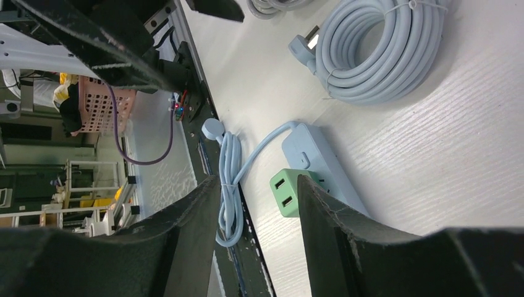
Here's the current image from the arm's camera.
Describe the plug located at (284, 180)'s position with the gripper's fingertips as the reference point: three values x, y, z in centimetres, camera axes x forward, y left, z up.

(8.9, -2.3, -1.1)

Describe the pale blue power strip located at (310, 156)'s position with the gripper's fingertips as the reference point: three values x, y, z in centimetres, camera axes x forward, y left, z up.

(12.6, -5.3, 1.0)

